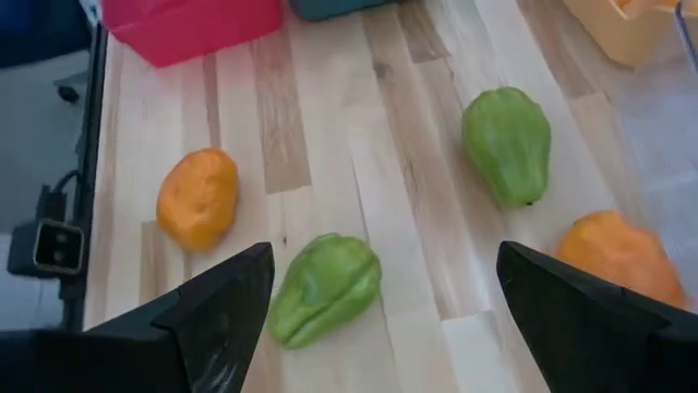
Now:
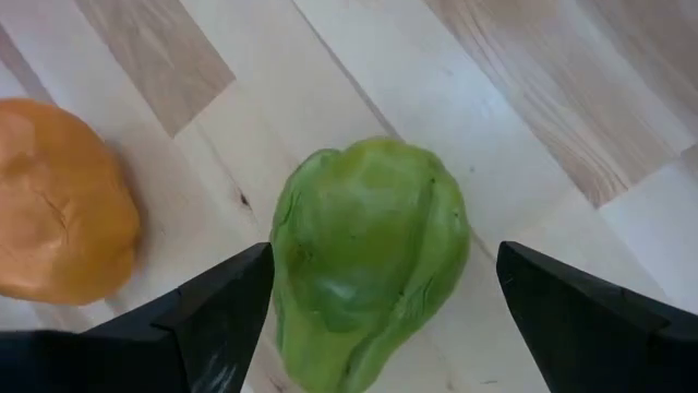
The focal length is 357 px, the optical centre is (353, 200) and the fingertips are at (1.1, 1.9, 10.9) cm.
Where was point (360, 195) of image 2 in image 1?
[340, 256]
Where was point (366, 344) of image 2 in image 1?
[313, 317]
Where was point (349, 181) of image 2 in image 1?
[339, 249]
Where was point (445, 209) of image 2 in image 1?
[371, 277]
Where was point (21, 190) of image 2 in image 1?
[206, 187]
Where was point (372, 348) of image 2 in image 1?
[315, 322]
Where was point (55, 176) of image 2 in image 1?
[218, 188]
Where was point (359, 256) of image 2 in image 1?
[328, 278]
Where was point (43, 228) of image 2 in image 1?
[203, 207]
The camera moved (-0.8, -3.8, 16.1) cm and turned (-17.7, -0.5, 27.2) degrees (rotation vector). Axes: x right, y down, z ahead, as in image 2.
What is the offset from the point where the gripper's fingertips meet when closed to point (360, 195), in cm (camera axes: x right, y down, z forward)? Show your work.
Same point in image 1: (340, 256)
Lens distortion: small
Corrected for the turn = (340, 256) rotated by (17.7, 0.5, -27.2) degrees = (344, 148)
Disparity in y = 148 - 195 = -47 px
Pixels from centre = 148 - 200 = -52 px
Depth = (focal length * move down - pixels from centre * move ahead) / disparity = (357 * (-3.8) - (-52) * 16.1) / (-47) = (-1356.6 - (-837.2)) / (-47) = -519.4 / (-47) = 11.1 cm
Right of the camera = (x - centre x) * depth / focal length = (360 - 353) * 11.1 / 357 = 0.2 cm
Down from the camera = (y - centre y) * depth / focal length = (195 - 200) * 11.1 / 357 = -0.2 cm
From the fingertips = (right, down, depth) - fingertips = (0.2, -0.2, 11.1) - (1.1, 1.9, 10.9) = (-0.9, -2.1, 0.2) cm
Between the fingers? no
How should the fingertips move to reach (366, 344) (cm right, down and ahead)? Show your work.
Same point in image 1: (313, 317)
Lens distortion: small
Corrected for the turn = (313, 317) rotated by (17.7, 0.5, -27.2) degrees = (348, 211)
Disparity in y = 211 - 344 = -133 px
Pixels from centre = 211 - 200 = 11 px
Depth = (focal length * move down - pixels from centre * move ahead) / disparity = (357 * (-3.8) - 11 * 16.1) / (-133) = (-1356.6 - 177.1) / (-133) = -1533.7 / (-133) = 11.5 cm
Right of the camera = (x - centre x) * depth / focal length = (366 - 353) * 11.5 / 357 = 0.4 cm
Down from the camera = (y - centre y) * depth / focal length = (344 - 200) * 11.5 / 357 = 4.6 cm
From the fingertips = (right, down, depth) - fingertips = (0.4, 4.6, 11.5) - (1.1, 1.9, 10.9) = (-0.7, 2.7, 0.6) cm
Between the fingers? no
